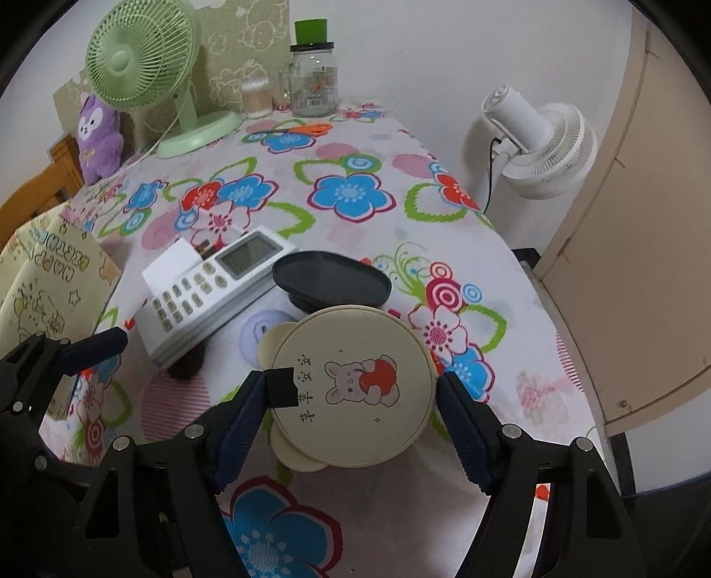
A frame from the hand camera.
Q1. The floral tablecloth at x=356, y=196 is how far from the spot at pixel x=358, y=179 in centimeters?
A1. roughly 3.2 centimeters

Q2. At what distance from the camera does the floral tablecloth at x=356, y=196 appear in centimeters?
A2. The camera is 24.3 centimeters from the floral tablecloth at x=356, y=196.

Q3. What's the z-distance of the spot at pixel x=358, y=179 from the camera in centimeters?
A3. It's roughly 26.0 centimeters from the lens.

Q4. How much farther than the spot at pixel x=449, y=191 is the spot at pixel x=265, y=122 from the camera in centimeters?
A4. 12.8 centimeters.

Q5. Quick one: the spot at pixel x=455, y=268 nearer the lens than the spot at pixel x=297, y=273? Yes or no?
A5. no

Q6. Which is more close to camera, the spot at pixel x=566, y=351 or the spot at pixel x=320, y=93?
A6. The spot at pixel x=566, y=351.

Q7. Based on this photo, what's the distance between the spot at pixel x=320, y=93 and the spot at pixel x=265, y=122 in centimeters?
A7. Around 10.8 centimeters.

